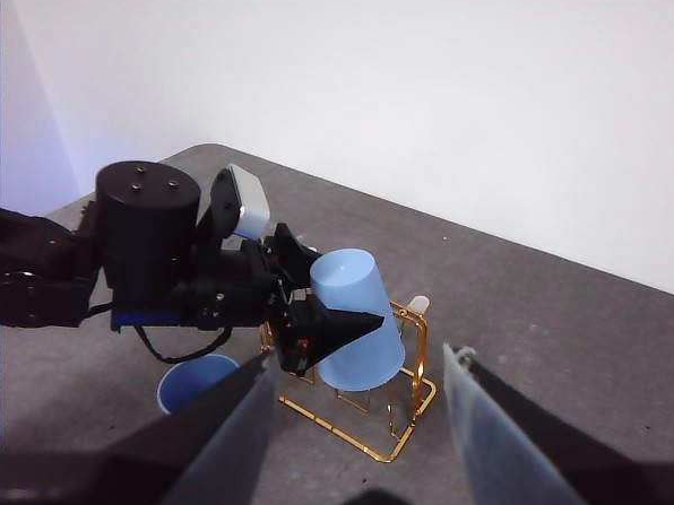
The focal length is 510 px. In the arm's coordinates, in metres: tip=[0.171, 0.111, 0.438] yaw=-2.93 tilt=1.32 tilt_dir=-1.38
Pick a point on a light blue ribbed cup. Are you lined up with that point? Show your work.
Light blue ribbed cup: at (346, 281)
Spot straight below the gripper: below the image
Error right in the image ≈ -0.009 m
Error up in the image ≈ 0.227 m
Image right, in the arm's axes = (cos(yaw), sin(yaw)) = (cos(-2.93), sin(-2.93)) = (-0.978, -0.210)
Image up, in the arm's axes = (-sin(yaw), cos(yaw)) = (0.210, -0.978)
Move = error right · image right + error up · image up = -0.009 · (-0.978, -0.210) + 0.227 · (0.210, -0.978) = (0.056, -0.220) m
Target = tip + move = (0.171, 0.111) + (0.056, -0.220) = (0.227, -0.109) m
Distance to move = √(0.056² + (-0.220)²) = 0.227 m
Lined up (within 0.02 m)? 0.227 ≥ 0.02, so no
